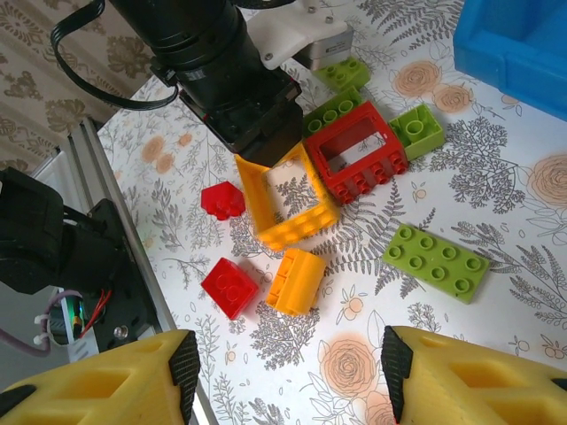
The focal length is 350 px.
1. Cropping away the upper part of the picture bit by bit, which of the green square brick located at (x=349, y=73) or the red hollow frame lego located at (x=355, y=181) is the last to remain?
The red hollow frame lego.
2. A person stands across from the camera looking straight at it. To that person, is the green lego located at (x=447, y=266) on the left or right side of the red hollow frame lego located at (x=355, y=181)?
Left.
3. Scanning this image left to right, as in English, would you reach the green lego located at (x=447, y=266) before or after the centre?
After.
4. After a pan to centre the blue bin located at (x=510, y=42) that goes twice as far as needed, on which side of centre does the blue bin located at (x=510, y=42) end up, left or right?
Left.
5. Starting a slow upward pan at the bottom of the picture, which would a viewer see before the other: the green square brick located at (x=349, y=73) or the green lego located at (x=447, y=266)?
The green lego.
